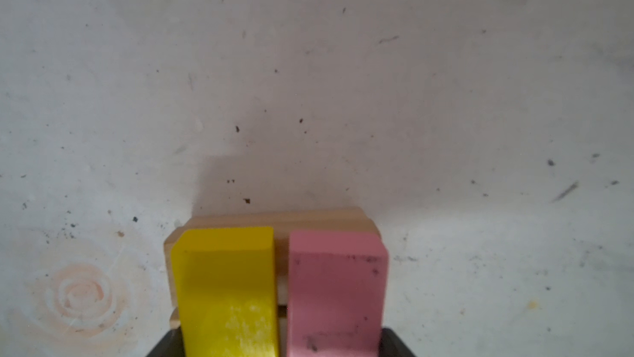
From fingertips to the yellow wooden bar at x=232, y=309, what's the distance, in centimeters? roughly 2.1 centimeters
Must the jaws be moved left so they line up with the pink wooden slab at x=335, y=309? no
